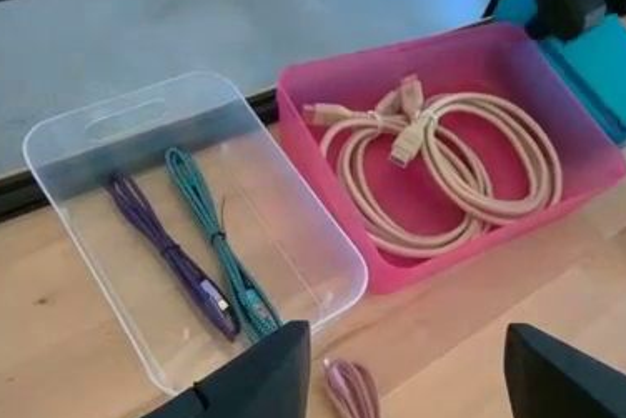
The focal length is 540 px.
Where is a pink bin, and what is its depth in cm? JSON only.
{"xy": [478, 60], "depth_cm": 53.3}
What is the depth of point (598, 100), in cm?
57.0
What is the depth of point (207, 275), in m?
0.38
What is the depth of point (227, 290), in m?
0.38
